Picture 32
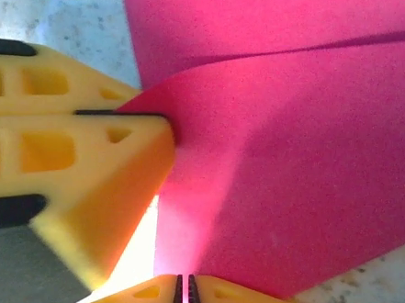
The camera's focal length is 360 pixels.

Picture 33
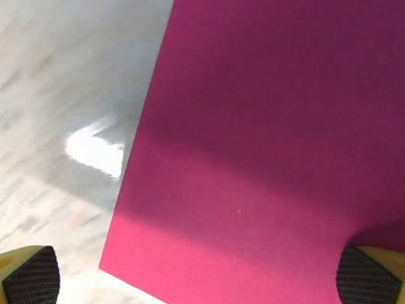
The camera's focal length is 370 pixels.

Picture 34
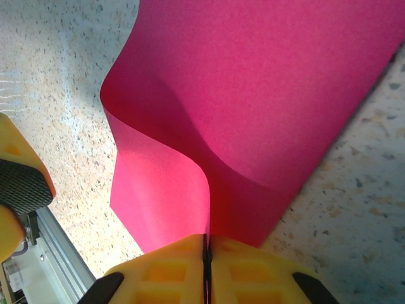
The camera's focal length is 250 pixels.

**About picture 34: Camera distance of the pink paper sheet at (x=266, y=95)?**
74 millimetres.

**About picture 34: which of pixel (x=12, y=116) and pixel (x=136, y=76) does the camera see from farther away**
Pixel (x=12, y=116).

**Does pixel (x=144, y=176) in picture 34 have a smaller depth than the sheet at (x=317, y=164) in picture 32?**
Nope.

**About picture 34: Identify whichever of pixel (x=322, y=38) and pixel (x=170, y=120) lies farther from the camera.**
Pixel (x=170, y=120).

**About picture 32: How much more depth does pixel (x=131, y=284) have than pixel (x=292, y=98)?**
74 millimetres.

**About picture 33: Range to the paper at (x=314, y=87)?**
82 millimetres.

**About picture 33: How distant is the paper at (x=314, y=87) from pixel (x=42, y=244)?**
101 millimetres.

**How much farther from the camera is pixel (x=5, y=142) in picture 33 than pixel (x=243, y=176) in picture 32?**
36 millimetres.

